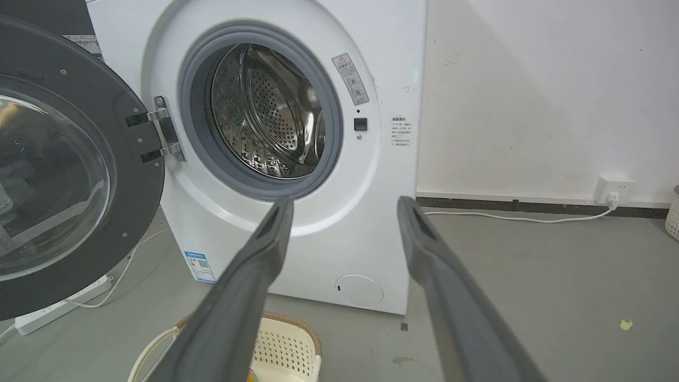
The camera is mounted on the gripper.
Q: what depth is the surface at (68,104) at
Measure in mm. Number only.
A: 397
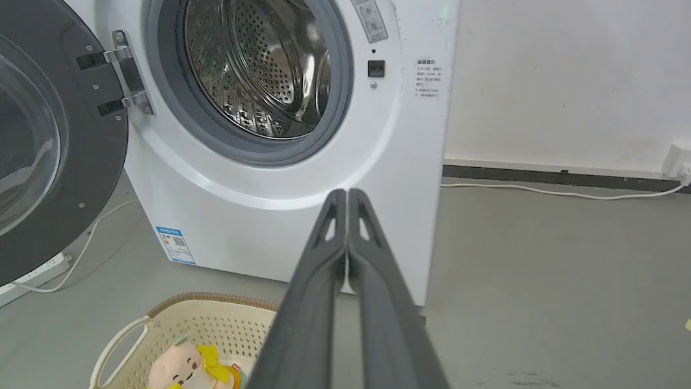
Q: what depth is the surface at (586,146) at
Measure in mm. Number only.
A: 901
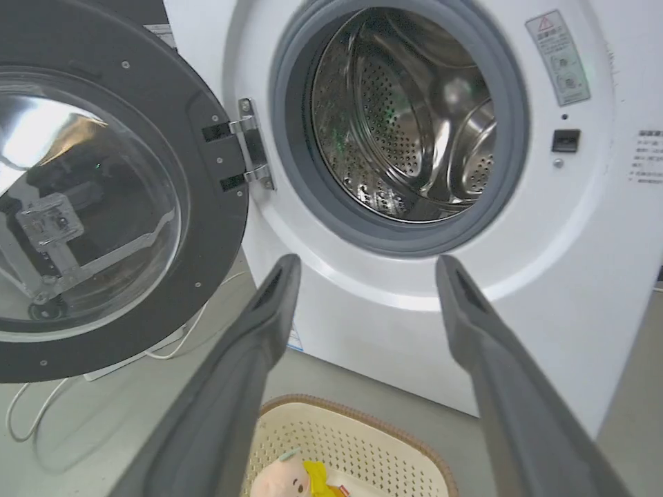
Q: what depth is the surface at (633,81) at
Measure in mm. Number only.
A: 240
